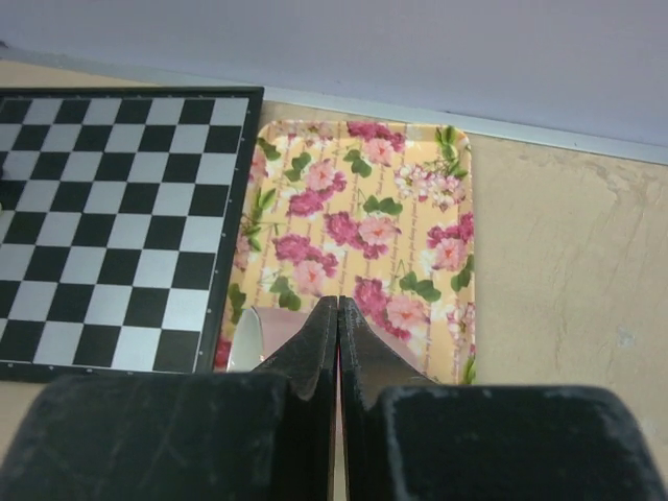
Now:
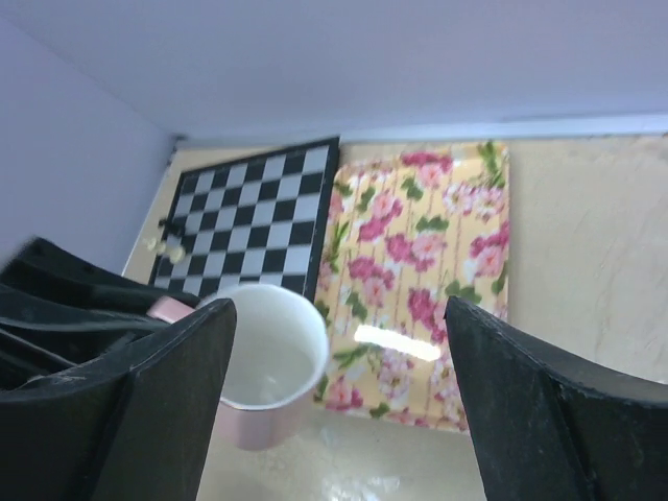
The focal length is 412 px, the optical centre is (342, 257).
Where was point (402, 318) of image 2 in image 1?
hidden
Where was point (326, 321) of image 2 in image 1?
[238, 310]
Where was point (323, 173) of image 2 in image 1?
[241, 129]
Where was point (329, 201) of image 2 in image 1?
[250, 162]
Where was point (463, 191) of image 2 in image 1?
[418, 175]
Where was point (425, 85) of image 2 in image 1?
[389, 46]
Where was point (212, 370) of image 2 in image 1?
on the gripper
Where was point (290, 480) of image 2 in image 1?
out of view
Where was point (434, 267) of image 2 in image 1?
[386, 255]
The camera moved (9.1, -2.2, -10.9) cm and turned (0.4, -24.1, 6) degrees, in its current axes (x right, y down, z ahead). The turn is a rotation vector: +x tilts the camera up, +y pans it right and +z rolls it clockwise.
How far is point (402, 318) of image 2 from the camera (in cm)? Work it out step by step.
In image 1: hidden, so can't triangulate
Depth ≈ 43.0 cm
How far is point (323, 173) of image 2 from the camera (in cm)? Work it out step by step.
In image 1: (241, 129)
Lens distortion: small
Without the rotation = (241, 129) rotated by (-0.4, 24.1, -6) degrees = (404, 137)
Disparity in x = 404 - 323 = 81 px
Pixels from centre = 404 - 342 = 62 px
Depth = (focal length · move right - pixels from centre · move ahead) / disparity = (412 · 9.1 - 62 · (-10.9)) / 81 = (3749.2 - (-675.8)) / 81 = 4425 / 81 = 54.6 cm
